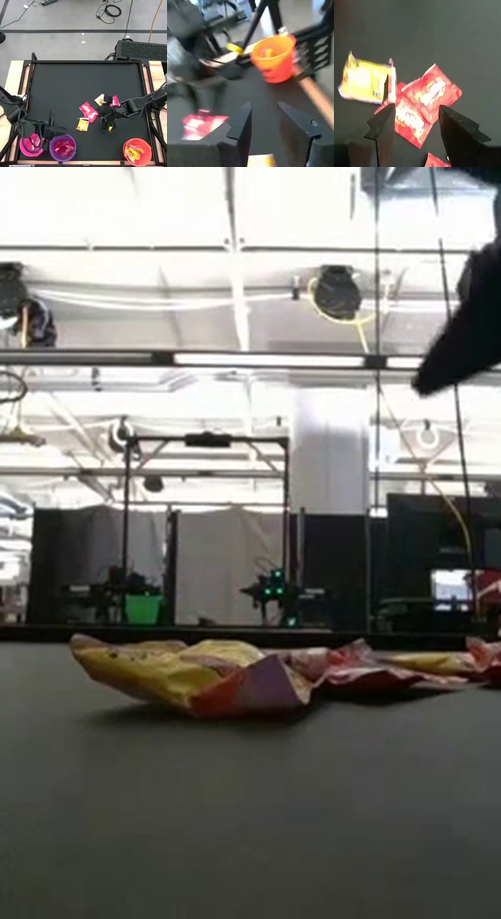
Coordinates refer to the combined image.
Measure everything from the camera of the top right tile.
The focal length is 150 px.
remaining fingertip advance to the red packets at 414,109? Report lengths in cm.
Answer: 11.1 cm or so.
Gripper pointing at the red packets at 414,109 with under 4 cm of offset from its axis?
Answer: No
